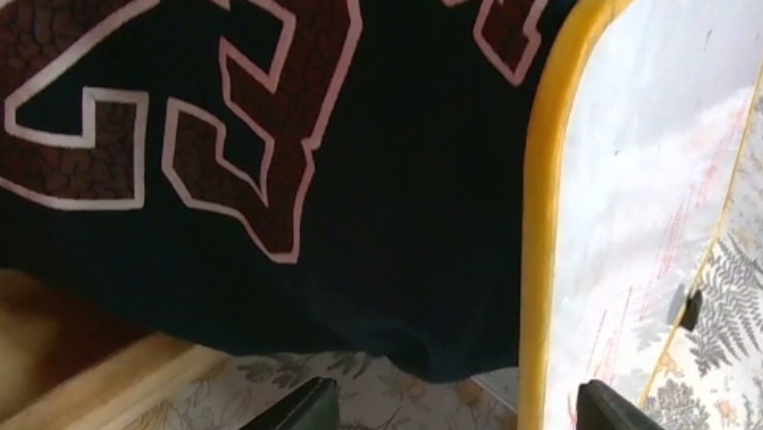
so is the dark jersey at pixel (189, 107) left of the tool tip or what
Yes

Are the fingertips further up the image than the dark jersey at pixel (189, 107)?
No

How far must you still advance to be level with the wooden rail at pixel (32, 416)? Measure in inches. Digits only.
1.2

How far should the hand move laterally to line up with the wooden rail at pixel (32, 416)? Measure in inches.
left 5.5

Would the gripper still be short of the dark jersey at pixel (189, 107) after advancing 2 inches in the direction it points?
Yes

